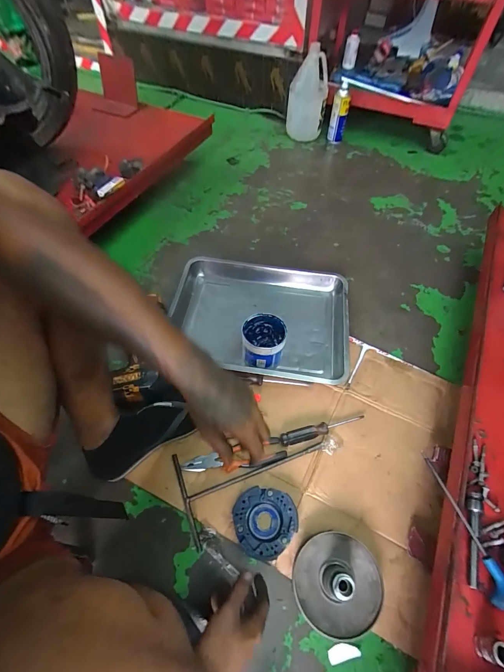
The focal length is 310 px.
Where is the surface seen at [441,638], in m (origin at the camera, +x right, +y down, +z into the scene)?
(0.238, 0.382, 0.344)

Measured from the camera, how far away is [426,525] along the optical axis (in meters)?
0.522

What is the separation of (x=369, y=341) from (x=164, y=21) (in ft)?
5.538

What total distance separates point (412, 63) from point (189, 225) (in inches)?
43.74

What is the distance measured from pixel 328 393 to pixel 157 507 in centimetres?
42.7

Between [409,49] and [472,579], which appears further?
[409,49]

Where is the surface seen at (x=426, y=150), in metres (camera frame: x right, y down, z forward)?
(0.704, -0.732, 1.289)

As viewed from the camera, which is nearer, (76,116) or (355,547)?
(355,547)

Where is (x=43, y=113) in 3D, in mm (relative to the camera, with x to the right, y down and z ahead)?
(-580, -608, 928)

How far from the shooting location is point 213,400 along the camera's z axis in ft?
1.201

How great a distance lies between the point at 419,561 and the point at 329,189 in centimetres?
113.9

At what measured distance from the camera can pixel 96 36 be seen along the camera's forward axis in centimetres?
171.7

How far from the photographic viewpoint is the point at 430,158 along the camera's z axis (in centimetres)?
131.2

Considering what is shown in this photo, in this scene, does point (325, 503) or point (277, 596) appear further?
point (325, 503)

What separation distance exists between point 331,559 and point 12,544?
1.500 feet

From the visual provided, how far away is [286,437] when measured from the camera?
60.8 centimetres

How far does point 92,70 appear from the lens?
5.952ft

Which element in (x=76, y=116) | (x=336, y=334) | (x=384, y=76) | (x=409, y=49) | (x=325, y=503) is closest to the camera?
(x=325, y=503)

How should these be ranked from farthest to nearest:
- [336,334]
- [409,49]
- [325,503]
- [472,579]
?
[409,49]
[336,334]
[325,503]
[472,579]

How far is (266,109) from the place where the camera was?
147.1 centimetres

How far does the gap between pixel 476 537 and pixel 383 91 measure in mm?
1545

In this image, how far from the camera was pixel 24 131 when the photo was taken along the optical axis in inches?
32.61

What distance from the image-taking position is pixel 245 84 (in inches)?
60.53
